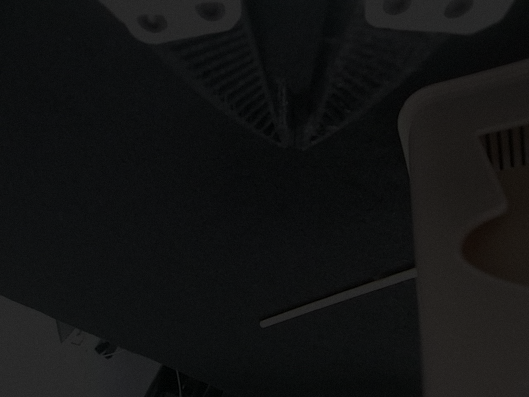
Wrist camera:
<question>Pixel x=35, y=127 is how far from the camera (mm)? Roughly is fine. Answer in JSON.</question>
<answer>{"value_mm": 242}</answer>
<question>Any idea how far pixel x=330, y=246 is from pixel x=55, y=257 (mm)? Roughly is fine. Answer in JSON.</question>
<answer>{"value_mm": 234}</answer>
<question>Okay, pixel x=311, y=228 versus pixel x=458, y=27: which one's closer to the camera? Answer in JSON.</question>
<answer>{"value": "pixel x=458, y=27"}</answer>
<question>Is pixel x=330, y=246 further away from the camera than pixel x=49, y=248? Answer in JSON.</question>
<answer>{"value": false}</answer>
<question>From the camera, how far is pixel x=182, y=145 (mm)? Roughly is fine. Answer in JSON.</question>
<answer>{"value_mm": 224}</answer>
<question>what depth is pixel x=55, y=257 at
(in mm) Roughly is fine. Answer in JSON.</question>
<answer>{"value_mm": 319}</answer>
